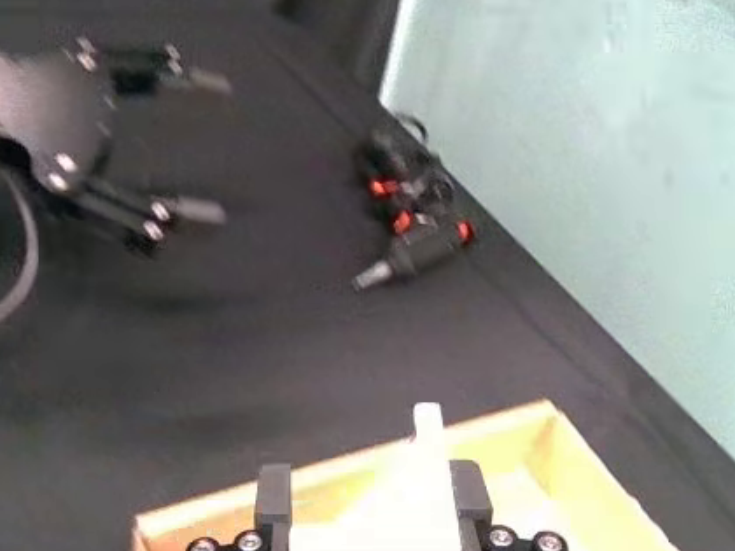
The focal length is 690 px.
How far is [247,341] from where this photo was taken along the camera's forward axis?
36.9 cm

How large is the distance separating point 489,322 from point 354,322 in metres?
0.089

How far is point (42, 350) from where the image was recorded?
32.7 centimetres

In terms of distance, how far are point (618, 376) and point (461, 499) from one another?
0.309 metres

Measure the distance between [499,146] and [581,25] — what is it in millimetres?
179

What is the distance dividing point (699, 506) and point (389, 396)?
0.167 m

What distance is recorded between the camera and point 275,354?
14.52 inches

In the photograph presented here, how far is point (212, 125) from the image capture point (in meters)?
0.531

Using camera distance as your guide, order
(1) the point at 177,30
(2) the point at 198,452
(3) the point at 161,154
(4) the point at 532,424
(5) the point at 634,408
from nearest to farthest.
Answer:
(2) the point at 198,452, (4) the point at 532,424, (5) the point at 634,408, (3) the point at 161,154, (1) the point at 177,30

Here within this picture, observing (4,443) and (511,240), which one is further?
(511,240)

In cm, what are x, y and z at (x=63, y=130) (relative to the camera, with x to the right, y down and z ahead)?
(-12.4, -5.9, 27.1)

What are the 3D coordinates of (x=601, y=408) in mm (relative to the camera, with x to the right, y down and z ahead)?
(132, 75, 404)

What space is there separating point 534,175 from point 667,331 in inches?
9.33

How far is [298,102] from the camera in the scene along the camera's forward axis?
1.954 feet

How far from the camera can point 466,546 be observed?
0.142 meters

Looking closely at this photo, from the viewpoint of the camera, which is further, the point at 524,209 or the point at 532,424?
the point at 524,209

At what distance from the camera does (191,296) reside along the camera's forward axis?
384 millimetres

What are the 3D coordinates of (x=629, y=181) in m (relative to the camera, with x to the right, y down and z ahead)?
(0.271, -0.099, 0.731)

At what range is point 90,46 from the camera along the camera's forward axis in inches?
11.67

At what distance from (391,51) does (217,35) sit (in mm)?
396

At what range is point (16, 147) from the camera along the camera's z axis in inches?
10.43

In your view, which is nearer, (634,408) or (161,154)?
(634,408)

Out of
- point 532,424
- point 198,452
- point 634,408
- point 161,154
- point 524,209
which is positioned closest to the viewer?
point 198,452
